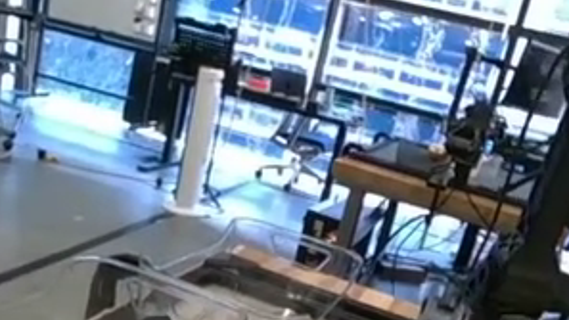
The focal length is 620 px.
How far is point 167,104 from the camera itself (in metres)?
4.379

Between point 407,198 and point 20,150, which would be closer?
point 407,198

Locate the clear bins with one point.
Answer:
[236, 317]

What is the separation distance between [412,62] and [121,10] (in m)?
2.073

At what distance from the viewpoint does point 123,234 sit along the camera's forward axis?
10.433 ft

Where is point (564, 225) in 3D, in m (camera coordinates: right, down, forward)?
(0.301, 0.071, 0.664)

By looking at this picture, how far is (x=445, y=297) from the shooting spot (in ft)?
2.922

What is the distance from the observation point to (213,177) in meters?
4.019

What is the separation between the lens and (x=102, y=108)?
4733 mm

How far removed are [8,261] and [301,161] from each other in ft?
6.463

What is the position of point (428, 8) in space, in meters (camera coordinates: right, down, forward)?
(0.963, -1.002, 4.317)

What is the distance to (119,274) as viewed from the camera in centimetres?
63.0

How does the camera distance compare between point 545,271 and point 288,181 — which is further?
point 288,181

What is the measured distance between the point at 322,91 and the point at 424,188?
8.041ft

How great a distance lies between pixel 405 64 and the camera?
430.8 centimetres

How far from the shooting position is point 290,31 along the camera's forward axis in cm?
445.0

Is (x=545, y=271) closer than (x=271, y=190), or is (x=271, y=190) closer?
(x=545, y=271)

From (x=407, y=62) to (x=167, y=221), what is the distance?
6.447 ft
